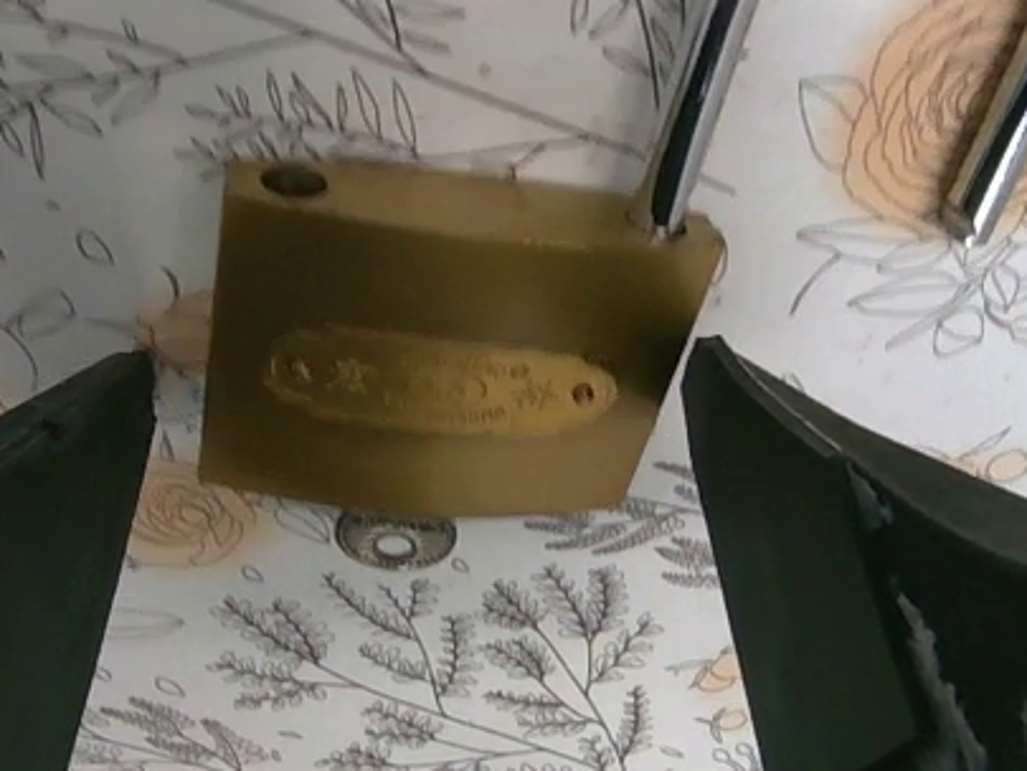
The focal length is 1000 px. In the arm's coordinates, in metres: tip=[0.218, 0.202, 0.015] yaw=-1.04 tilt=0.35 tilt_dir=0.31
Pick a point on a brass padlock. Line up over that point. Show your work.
Brass padlock: at (445, 341)
Where the gripper would land: (417, 372)
Offset right in the image ≈ 0.003 m
Offset up in the image ≈ 0.012 m
Image right, in the arm's axes = (cos(yaw), sin(yaw)) = (cos(-1.04), sin(-1.04)) = (0.506, -0.862)
Image up, in the arm's axes = (-sin(yaw), cos(yaw)) = (0.862, 0.506)
Move = offset right × image right + offset up × image up = 0.003 × (0.506, -0.862) + 0.012 × (0.862, 0.506) = (0.012, 0.003) m
Goal = tip + move = (0.218, 0.202) + (0.012, 0.003) = (0.230, 0.205) m
Length of the move = √(0.012² + 0.003²) = 0.012 m
Lined up before the move (within 0.02 m)? 0.012 < 0.02, so yes
